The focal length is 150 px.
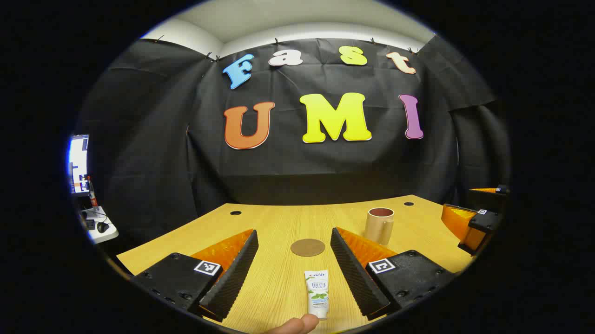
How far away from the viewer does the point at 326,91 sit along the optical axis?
0.68m

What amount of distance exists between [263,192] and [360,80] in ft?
3.00

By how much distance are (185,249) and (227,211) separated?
0.34m

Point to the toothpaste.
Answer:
[317, 294]

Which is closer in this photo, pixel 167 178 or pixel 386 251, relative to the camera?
pixel 386 251

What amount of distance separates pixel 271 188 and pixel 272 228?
0.29m

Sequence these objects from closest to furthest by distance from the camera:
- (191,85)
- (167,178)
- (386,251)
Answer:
(386,251) < (167,178) < (191,85)

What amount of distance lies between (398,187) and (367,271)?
77.6cm

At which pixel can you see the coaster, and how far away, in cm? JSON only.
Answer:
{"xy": [307, 247], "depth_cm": 33.4}

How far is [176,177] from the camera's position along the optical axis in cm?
56.7

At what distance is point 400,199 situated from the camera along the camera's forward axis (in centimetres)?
62.5

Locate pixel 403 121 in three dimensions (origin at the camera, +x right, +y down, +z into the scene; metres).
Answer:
(0.572, -0.293, 0.597)

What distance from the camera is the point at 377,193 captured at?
0.68m

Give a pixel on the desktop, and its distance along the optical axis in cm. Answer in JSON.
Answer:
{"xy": [279, 278], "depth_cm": 21.5}

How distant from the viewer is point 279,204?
728mm

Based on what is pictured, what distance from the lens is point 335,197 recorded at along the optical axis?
697 millimetres

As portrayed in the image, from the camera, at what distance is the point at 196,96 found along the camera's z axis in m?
0.65

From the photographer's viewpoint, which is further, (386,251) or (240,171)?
(240,171)

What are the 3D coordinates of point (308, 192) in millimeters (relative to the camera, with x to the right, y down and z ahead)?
(65, 120, 705)

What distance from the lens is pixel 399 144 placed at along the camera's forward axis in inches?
24.51
